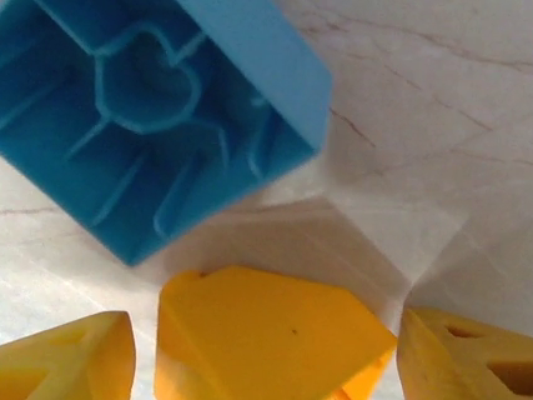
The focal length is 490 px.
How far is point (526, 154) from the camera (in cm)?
7.0
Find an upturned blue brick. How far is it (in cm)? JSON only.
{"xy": [131, 70], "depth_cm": 6.4}
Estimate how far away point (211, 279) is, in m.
0.090
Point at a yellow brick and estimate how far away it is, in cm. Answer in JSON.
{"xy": [262, 356], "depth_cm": 7.6}
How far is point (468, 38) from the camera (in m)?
0.063
